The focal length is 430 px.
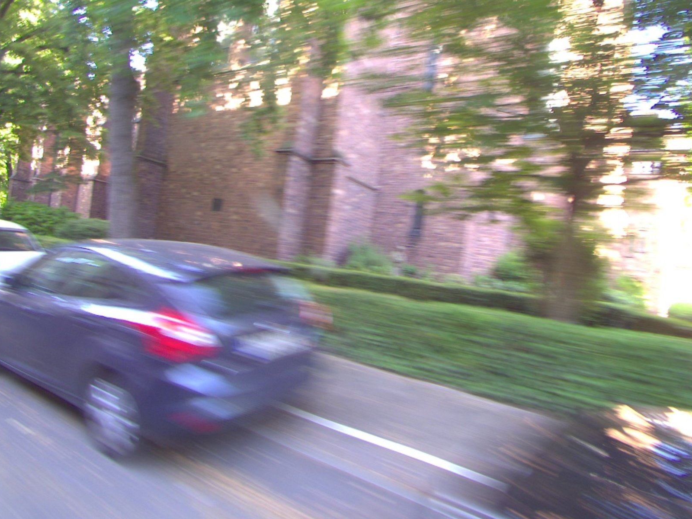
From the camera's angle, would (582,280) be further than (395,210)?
No

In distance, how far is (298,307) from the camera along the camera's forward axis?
11.8 feet

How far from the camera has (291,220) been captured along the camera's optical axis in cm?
1610

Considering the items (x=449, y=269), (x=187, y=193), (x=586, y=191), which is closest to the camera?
(x=586, y=191)

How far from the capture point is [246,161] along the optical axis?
18840mm

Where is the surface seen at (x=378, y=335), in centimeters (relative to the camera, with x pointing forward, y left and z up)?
(566, -44, -98)

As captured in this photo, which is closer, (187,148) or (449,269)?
(449,269)

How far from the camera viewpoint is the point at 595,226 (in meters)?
9.97

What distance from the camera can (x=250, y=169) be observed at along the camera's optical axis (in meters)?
18.6

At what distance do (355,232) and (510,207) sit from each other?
11286 mm

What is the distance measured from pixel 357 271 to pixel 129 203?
7.54 meters

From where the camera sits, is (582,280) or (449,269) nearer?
(582,280)

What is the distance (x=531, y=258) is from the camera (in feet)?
34.8

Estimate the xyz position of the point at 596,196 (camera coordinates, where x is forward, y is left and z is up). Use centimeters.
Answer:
(622, -376, 91)

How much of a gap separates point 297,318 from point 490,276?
50.8 ft

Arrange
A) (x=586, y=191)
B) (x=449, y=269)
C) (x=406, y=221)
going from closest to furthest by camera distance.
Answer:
1. (x=586, y=191)
2. (x=449, y=269)
3. (x=406, y=221)

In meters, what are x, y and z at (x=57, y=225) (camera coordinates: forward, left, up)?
(14.70, 9.48, 1.06)

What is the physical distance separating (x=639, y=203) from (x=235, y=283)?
820 cm

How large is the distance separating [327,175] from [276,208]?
88.3 inches

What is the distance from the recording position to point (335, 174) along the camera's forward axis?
16086 millimetres

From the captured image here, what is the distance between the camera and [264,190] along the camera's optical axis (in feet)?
59.3

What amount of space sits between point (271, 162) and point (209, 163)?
3.88m

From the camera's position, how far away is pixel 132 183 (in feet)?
35.3
